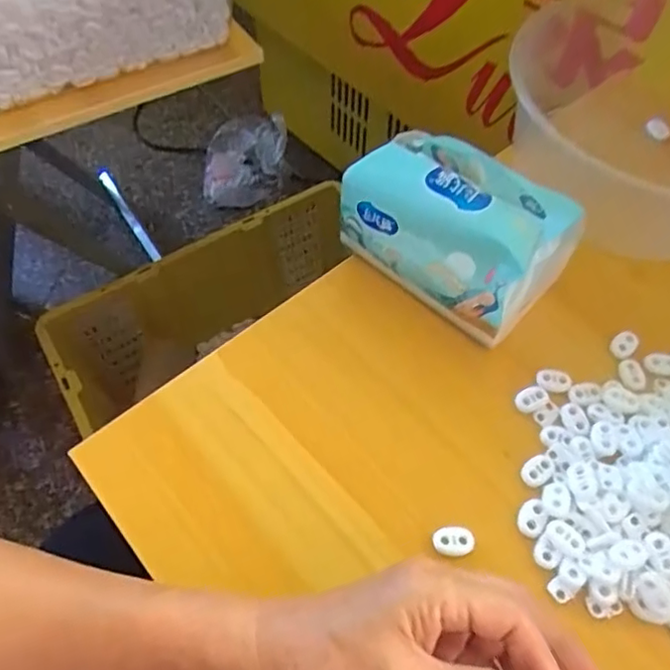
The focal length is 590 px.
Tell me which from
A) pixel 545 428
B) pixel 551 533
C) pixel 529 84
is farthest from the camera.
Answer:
pixel 529 84

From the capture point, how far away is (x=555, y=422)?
37.3 cm

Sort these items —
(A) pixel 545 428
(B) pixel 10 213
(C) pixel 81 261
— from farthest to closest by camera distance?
(C) pixel 81 261
(B) pixel 10 213
(A) pixel 545 428

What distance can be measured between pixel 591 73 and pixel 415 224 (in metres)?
0.359

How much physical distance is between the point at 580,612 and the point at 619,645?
0.024m

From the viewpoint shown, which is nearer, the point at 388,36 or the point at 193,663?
the point at 193,663

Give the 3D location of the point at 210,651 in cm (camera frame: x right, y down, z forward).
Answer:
(-5.6, 14.2, 26.4)

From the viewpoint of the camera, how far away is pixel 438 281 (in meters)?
0.393

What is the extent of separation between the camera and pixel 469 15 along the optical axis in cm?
67.4

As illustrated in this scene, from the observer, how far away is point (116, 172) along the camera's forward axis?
1.231 meters

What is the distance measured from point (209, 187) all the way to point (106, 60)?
23.82 inches

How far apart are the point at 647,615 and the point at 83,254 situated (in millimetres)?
1079

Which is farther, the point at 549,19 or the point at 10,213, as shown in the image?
the point at 10,213

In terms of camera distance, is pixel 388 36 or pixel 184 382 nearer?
pixel 184 382

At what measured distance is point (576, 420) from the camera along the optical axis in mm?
373

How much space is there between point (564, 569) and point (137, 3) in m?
0.557

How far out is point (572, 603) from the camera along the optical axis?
32.1 centimetres

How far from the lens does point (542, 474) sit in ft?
1.166

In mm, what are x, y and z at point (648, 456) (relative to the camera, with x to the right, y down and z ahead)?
(186, 72, 349)

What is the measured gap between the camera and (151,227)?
45.07 inches

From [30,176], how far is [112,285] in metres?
0.575

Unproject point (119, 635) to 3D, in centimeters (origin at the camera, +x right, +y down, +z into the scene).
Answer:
(-10.2, 14.2, 27.7)

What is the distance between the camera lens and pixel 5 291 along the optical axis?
853mm
